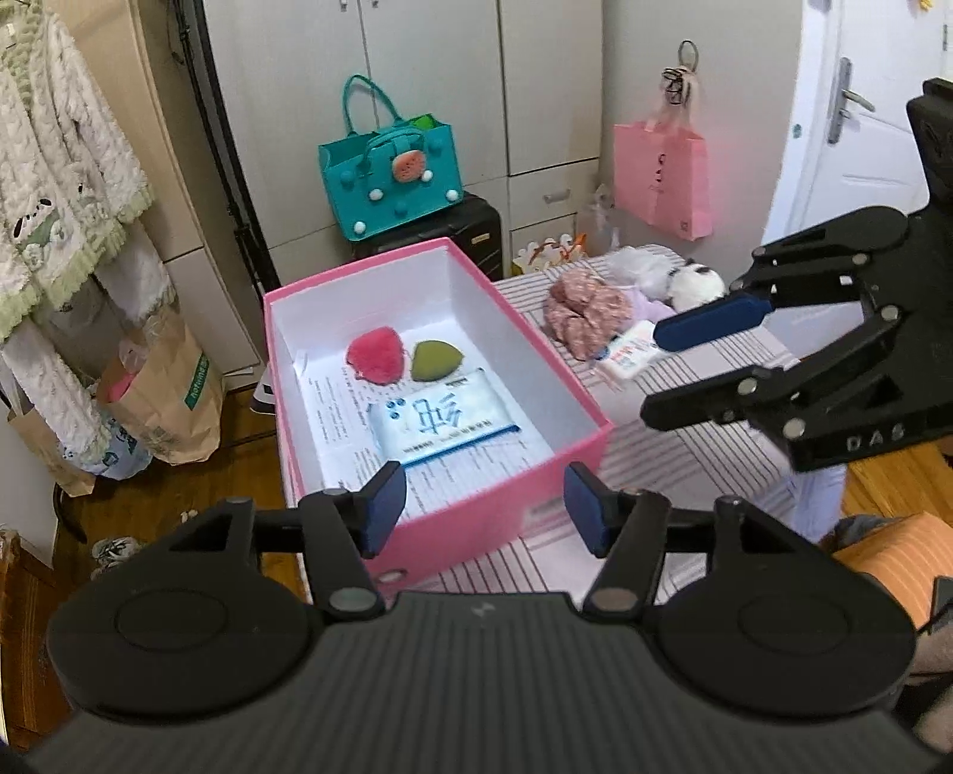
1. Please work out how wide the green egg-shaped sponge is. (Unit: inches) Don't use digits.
two inches
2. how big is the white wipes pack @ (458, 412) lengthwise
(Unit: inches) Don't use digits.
five inches
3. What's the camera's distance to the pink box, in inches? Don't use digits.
twenty inches
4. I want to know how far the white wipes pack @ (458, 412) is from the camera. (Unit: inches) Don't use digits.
sixteen inches
